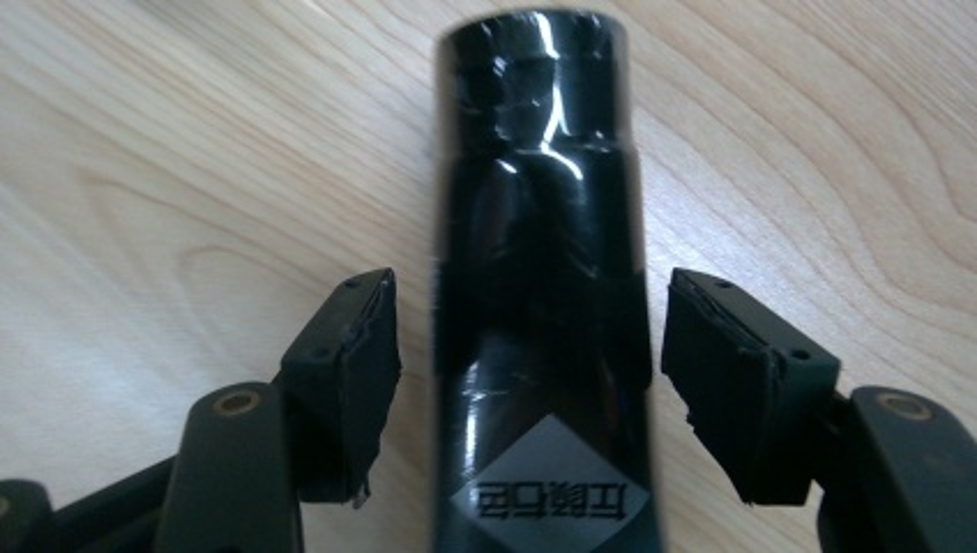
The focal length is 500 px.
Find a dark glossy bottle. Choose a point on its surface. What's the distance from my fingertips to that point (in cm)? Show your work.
Where the fingertips would meet: pixel (527, 305), depth ≈ 11.2 cm
Dark glossy bottle: pixel (540, 305), depth ≈ 8.6 cm
Ahead = object depth - fingertip depth = 8.6 - 11.2 = -2.6 cm
Right of the fingertips ≈ 0.0 cm
Down from the fingertips ≈ -0.2 cm
Distance = √(ahead² + right² + down²) = √((-2.6)² + 0.0² + (-0.2)²) = 2.6 cm
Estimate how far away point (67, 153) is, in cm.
11.7
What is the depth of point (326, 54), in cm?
11.9
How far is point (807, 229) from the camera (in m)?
0.124
